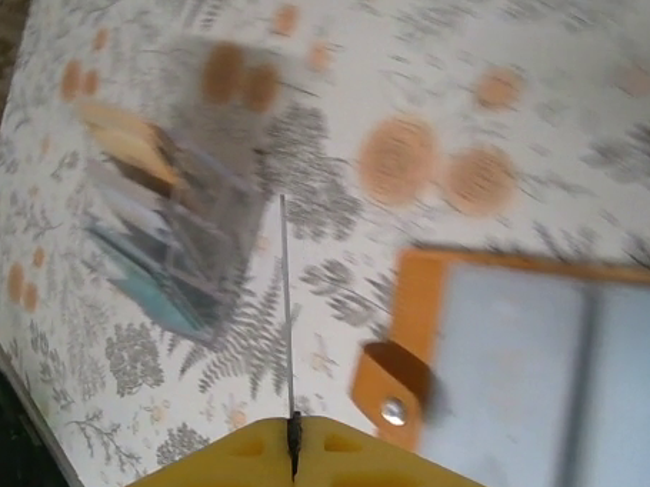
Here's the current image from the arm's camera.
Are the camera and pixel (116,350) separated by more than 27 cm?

yes

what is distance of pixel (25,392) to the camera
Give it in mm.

~494 mm

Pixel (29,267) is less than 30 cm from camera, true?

no

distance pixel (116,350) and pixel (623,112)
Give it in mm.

~345 mm

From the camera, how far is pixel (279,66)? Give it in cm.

~31.2 cm

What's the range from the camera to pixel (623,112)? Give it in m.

~0.201 m

